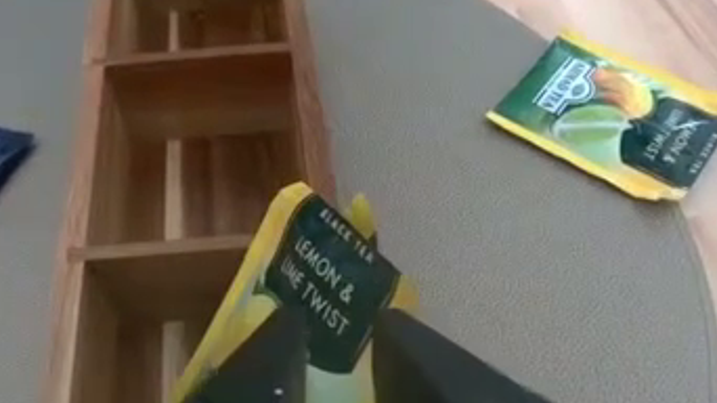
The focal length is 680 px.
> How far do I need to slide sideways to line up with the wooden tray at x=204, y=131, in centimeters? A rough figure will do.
left by 4
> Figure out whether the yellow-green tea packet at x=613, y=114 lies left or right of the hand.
right
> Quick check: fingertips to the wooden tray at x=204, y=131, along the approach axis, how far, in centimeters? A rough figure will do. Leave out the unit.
16
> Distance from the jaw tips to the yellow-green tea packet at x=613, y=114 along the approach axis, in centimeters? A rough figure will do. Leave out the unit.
17
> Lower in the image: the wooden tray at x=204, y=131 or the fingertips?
the fingertips
